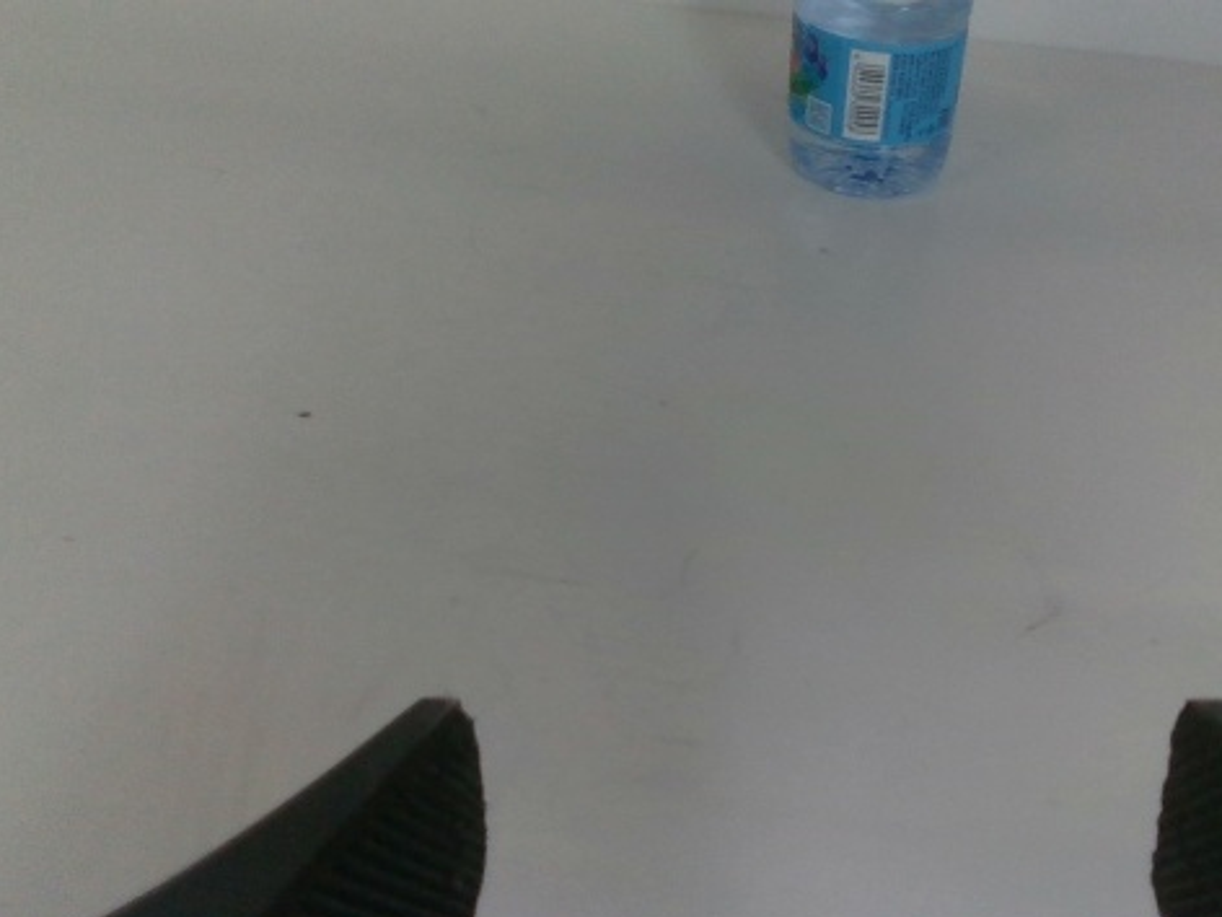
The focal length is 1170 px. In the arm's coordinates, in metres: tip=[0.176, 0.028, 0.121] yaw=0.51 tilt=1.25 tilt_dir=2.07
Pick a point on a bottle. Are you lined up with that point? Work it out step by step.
Bottle: at (878, 53)
Where the gripper would land if it went straight down: below the image
Gap right in the image: about 0.035 m
Gap up in the image: about 0.363 m
Image right, in the arm's axes = (cos(yaw), sin(yaw)) = (cos(0.51), sin(0.51)) = (0.873, 0.488)
Image up, in the arm's axes = (-sin(yaw), cos(yaw)) = (-0.488, 0.873)
Move = gap right * image right + gap up * image up = 0.035 * (0.873, 0.488) + 0.363 * (-0.488, 0.873) = (-0.147, 0.334) m
New position = tip + move = (0.176, 0.028) + (-0.147, 0.334) = (0.029, 0.362) m
Length of the move = sqrt((-0.147)^2 + 0.334^2) = 0.365 m
Lined up (within 0.02 m)? 0.365 >= 0.02, so no
